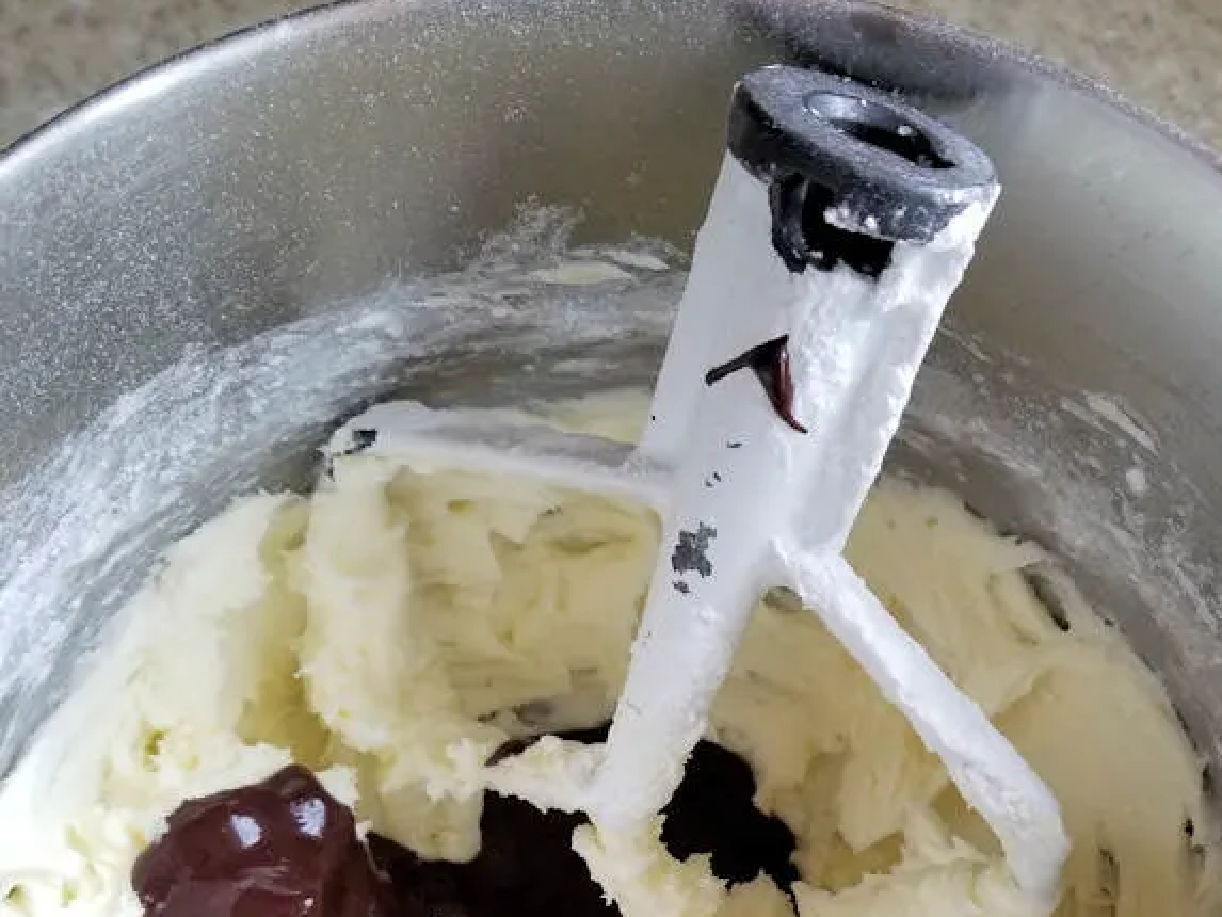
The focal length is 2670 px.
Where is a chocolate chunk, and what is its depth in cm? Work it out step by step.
Pixel: (265, 907)
Edge pixels: (141, 907), (399, 909)
Apparent size = √((399 − 141)² + (909 − 907)²) = 258 px
True size ≈ 3.8 cm
Distance from the camera = focal length × true size / apparent size = 2670 × 3.8 / 258 = 39.3 cm
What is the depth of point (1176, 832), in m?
0.38
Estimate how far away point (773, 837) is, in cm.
41.8
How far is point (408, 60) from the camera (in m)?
0.34
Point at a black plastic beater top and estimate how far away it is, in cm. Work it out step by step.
Pixel: (849, 167)
Edge pixels: (730, 120), (962, 210)
Apparent size = √((962 − 730)² + (210 − 120)²) = 249 px
True size ≈ 2.8 cm
Distance from the camera = focal length × true size / apparent size = 2670 × 2.8 / 249 = 30.0 cm
